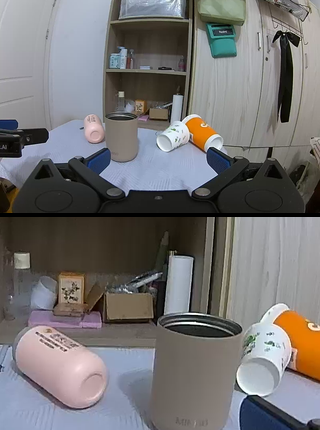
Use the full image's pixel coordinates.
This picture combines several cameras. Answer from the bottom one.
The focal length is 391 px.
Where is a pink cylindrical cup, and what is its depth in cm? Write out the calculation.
Pixel: (60, 367)
Opposite edges: (44, 390), (75, 341)
Size in the image = √((75 − 44)² + (390 − 341)²) = 58 px
True size ≈ 6.1 cm
Distance from the camera = focal length × true size ÷ size in the image = 391 × 6.1 ÷ 58 = 41.1 cm
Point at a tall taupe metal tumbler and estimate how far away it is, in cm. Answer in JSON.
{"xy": [195, 377], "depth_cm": 31.3}
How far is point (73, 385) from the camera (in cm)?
36.9
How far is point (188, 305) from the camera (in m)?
0.921
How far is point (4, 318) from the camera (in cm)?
94.5
